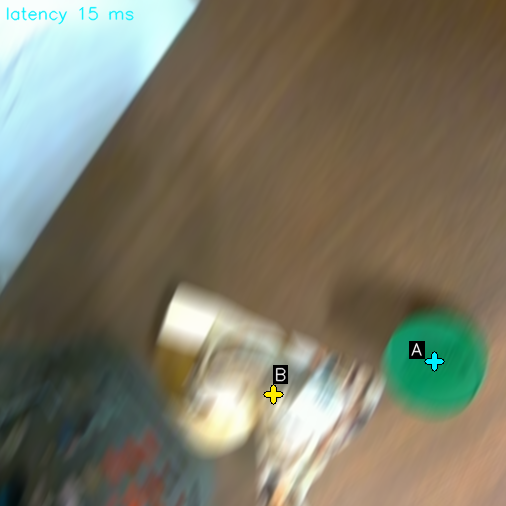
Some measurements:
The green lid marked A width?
6.6 centimeters
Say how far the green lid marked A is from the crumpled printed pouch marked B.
15.4 centimeters
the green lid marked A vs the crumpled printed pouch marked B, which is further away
the crumpled printed pouch
